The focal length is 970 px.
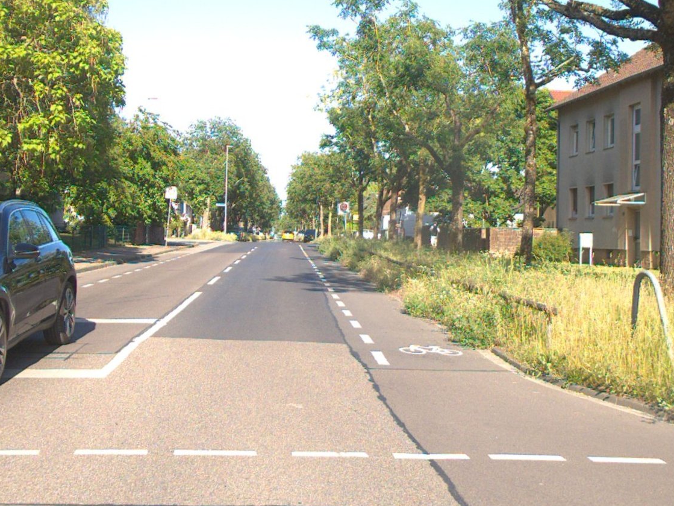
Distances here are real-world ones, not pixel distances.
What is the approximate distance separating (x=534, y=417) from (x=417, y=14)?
1012 inches

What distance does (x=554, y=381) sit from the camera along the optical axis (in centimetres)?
974

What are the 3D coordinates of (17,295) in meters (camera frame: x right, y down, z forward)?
(-3.02, 0.38, 9.12)

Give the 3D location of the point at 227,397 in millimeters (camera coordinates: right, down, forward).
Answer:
(-921, 1149, 8164)

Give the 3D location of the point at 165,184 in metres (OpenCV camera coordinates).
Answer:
(-9.91, -3.76, 55.70)

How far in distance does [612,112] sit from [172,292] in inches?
1046

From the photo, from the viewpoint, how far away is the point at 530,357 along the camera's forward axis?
10275 millimetres

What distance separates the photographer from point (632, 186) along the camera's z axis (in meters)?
38.4

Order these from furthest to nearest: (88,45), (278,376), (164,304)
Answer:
(88,45) > (164,304) > (278,376)

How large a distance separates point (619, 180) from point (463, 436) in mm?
34488

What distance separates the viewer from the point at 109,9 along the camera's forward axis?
86.9 ft

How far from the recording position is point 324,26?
99.9 ft

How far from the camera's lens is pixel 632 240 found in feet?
126

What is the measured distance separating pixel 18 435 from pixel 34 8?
68.9 ft

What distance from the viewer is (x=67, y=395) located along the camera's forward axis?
8.05 metres

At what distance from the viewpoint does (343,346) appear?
11633 millimetres

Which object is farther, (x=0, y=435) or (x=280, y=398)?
(x=280, y=398)

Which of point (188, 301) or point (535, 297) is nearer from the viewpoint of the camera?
point (535, 297)

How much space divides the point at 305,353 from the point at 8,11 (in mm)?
18400

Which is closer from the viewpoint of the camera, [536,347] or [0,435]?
[0,435]

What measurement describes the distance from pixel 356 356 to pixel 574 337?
2381mm

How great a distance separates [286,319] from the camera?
14.7 meters

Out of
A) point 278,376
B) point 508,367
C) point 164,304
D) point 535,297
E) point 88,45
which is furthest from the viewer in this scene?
point 88,45
